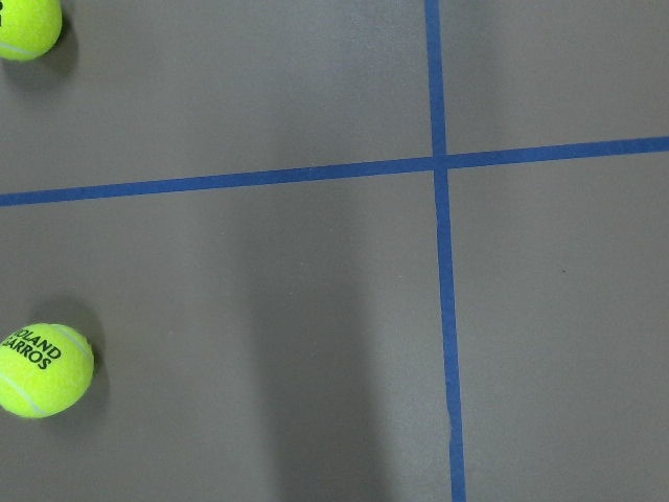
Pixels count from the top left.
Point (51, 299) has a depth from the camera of 0.398 metres.
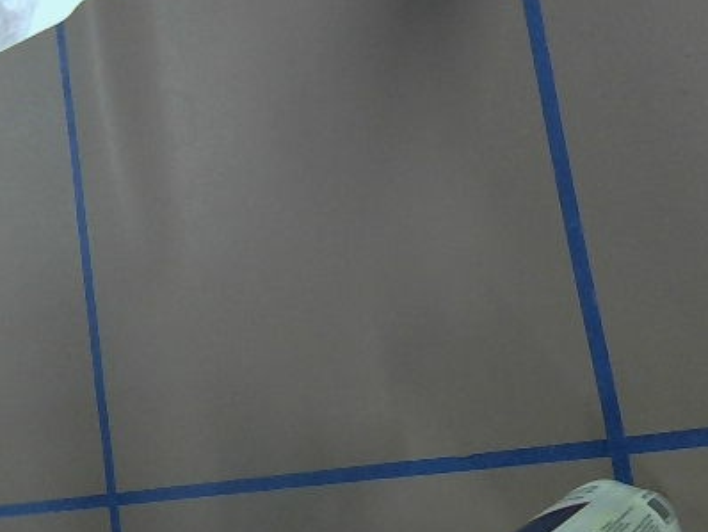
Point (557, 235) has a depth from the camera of 0.483 metres.
